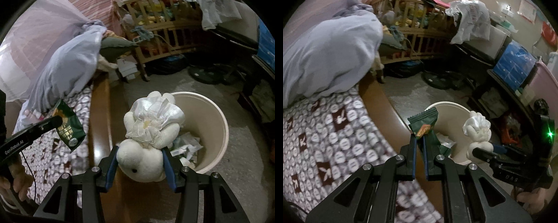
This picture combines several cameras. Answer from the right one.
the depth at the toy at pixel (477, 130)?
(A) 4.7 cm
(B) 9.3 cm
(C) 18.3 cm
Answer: (C) 18.3 cm
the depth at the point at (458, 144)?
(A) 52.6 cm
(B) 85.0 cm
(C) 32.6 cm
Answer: (A) 52.6 cm
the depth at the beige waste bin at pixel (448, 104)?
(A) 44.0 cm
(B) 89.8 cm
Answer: (A) 44.0 cm
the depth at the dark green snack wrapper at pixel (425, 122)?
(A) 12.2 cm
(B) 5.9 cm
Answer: (A) 12.2 cm
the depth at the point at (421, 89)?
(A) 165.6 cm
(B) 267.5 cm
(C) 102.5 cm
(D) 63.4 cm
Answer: (C) 102.5 cm
